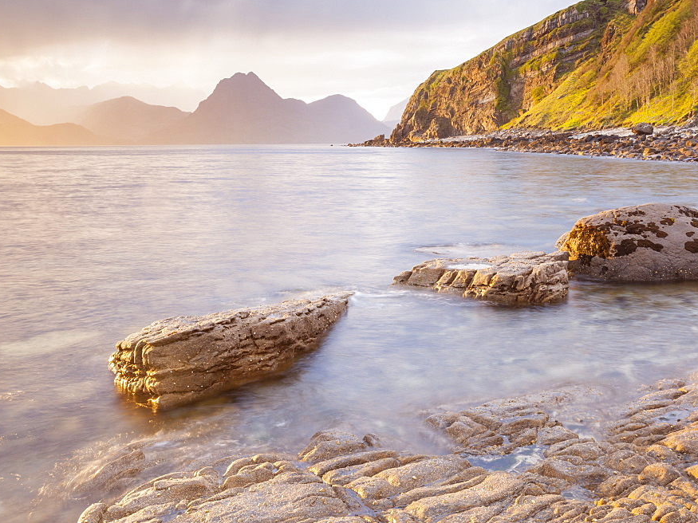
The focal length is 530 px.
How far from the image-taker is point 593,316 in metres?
10.2

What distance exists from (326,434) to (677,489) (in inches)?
133

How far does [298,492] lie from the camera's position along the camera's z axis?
463cm

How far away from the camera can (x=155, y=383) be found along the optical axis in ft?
23.9

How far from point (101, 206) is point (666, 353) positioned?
3123 cm

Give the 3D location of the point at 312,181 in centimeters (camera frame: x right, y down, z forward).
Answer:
(-364, -801, 5290)

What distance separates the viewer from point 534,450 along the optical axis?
17.9 feet

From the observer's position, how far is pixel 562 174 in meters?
45.3

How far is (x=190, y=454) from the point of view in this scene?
5800 millimetres

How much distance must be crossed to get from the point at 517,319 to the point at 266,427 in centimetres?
574

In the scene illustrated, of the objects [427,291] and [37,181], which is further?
[37,181]

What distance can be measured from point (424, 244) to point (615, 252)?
715 centimetres

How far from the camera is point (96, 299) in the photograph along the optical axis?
12226 millimetres

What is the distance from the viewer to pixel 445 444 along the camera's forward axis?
227 inches

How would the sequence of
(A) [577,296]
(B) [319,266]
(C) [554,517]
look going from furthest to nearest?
(B) [319,266] → (A) [577,296] → (C) [554,517]

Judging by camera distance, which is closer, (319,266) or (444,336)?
(444,336)

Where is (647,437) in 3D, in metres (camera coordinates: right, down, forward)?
(3.16, 1.86, 5.50)

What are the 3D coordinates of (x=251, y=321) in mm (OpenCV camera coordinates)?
(-1520, 943, 8324)

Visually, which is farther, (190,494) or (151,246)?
(151,246)

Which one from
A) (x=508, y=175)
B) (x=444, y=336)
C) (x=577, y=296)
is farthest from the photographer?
(x=508, y=175)

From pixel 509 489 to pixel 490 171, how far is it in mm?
52174

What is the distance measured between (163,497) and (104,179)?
188 feet

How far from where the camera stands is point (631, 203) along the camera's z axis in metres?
26.6
